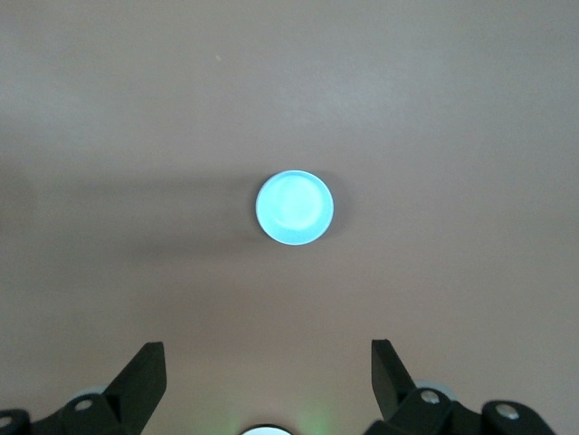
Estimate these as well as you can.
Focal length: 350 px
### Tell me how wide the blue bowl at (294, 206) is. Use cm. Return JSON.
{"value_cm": 12.5}

